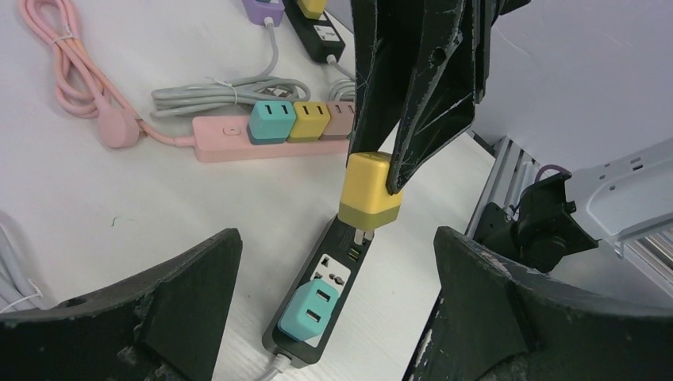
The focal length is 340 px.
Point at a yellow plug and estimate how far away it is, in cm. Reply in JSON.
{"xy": [367, 205], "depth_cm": 20.6}
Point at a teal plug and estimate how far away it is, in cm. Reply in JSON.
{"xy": [307, 313], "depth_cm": 26.2}
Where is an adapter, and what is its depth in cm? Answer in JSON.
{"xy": [332, 263], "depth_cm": 34.2}
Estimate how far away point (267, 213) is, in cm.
37.3
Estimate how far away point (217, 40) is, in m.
0.469
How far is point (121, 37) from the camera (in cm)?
40.2
